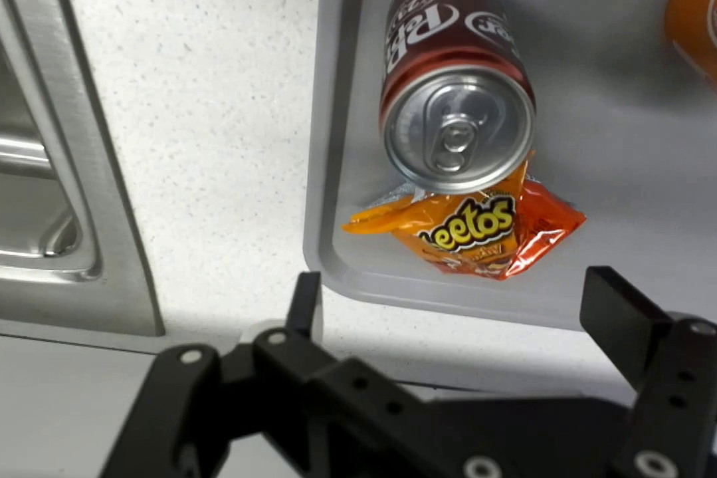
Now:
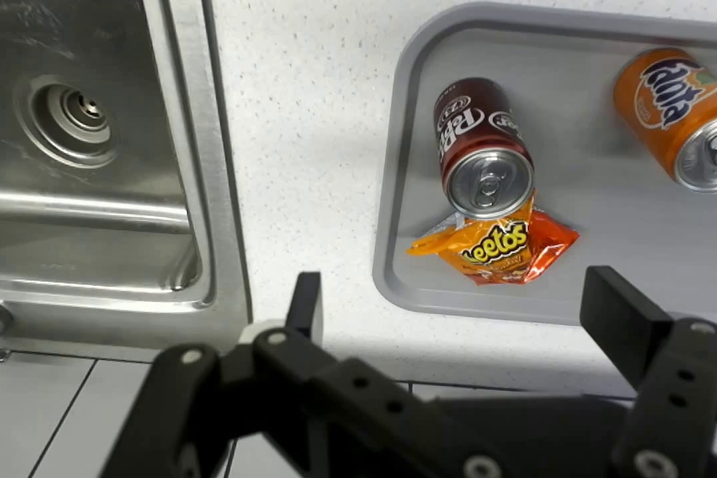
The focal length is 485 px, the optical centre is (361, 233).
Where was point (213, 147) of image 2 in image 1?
[59, 57]
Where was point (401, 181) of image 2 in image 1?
[340, 127]
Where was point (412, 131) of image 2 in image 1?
[356, 52]
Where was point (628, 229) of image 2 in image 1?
[651, 212]
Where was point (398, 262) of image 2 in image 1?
[339, 238]
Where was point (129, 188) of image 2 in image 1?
[7, 118]
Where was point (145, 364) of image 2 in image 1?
[30, 340]
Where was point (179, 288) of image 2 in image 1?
[52, 254]
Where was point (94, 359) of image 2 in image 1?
out of view
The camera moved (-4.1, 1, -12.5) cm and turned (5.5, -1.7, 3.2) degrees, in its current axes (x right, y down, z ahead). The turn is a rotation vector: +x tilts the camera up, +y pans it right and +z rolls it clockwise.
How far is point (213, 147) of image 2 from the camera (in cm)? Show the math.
Match in image 1: (59, 57)
Lens distortion: small
With the camera's turn undone = (59, 57) rotated by (-5.5, 1.7, -3.2) degrees = (79, 126)
Parallax in x = 79 - 213 = -134 px
Pixels from centre = 79 - 361 = -282 px
Depth = (focal length * move right - pixels from centre * move ahead) / parallax = (485 * (-4.1) - (-282) * (-12.5)) / (-134) = (-1988.5 - 3525) / (-134) = -5513.5 / (-134) = 41.1 cm
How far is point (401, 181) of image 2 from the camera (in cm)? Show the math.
Match in image 1: (340, 127)
Lens distortion: small
With the camera's turn undone = (340, 127) rotated by (-5.5, 1.7, -3.2) degrees = (350, 176)
Parallax in x = 350 - 401 = -51 px
Pixels from centre = 350 - 361 = -11 px
Depth = (focal length * move right - pixels from centre * move ahead) / parallax = (485 * (-4.1) - (-11) * (-12.5)) / (-51) = (-1988.5 - 137.5) / (-51) = -2126 / (-51) = 41.7 cm
